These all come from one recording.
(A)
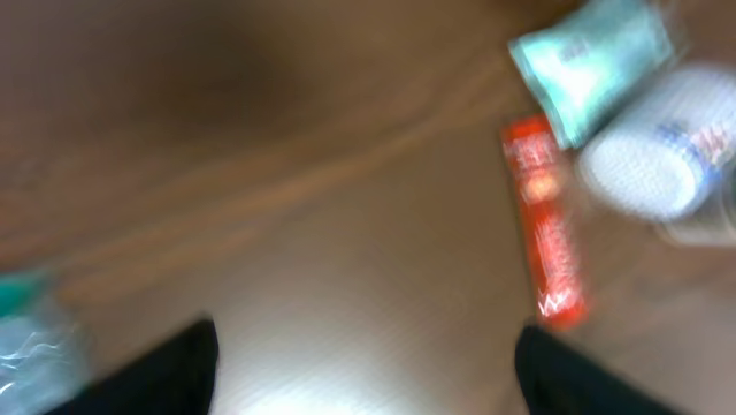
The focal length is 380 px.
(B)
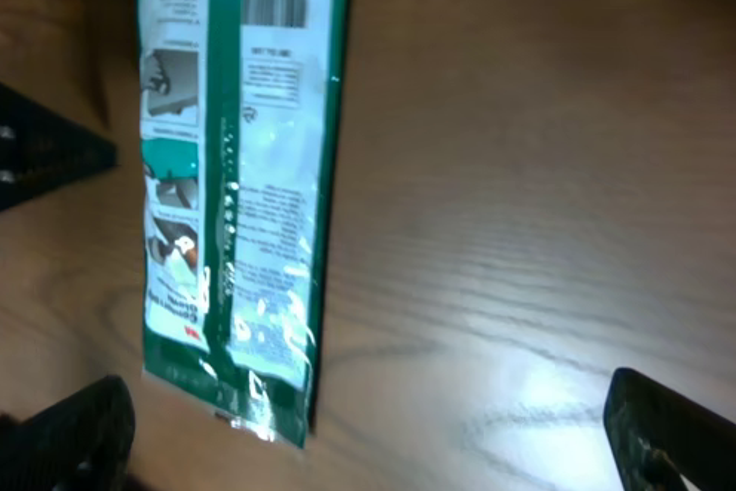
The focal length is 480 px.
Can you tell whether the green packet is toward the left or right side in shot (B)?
Left.
